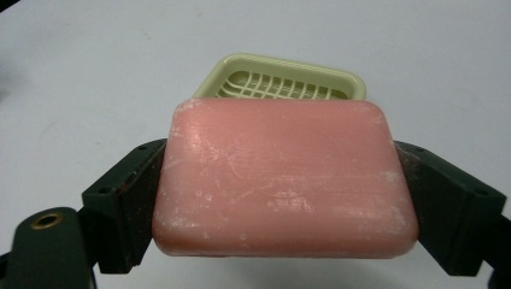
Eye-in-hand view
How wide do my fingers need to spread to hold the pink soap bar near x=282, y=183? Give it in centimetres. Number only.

5.1

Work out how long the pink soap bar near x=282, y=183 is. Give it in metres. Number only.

0.074

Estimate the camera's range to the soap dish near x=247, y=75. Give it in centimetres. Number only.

23.1

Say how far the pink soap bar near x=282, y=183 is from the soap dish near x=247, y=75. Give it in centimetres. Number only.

17.2

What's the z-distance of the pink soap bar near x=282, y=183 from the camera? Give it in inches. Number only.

3.0

